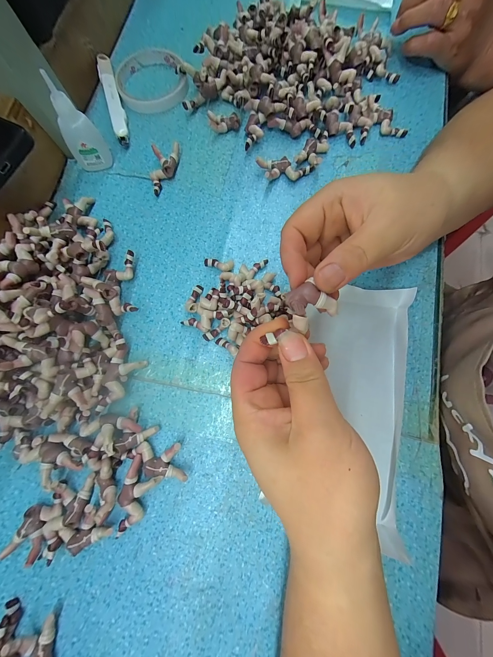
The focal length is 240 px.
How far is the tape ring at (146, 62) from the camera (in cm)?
29.2
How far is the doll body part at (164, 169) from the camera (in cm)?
26.0
